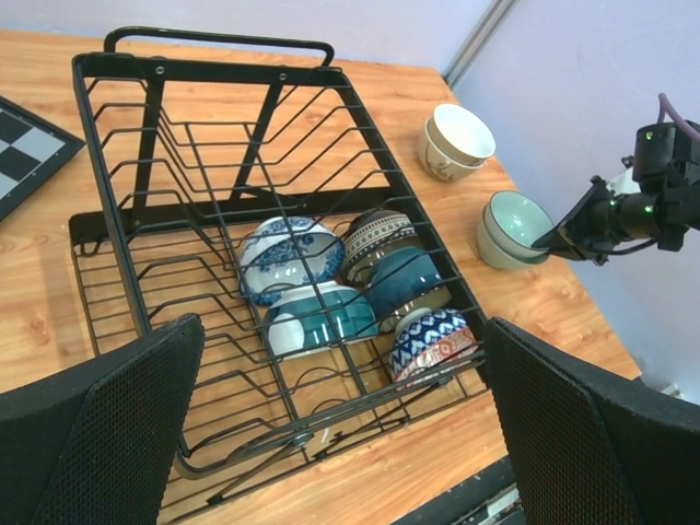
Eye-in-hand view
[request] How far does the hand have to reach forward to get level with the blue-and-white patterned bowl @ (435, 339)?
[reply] 166 mm
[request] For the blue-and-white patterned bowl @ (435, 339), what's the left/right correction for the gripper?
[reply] Right: 89 mm
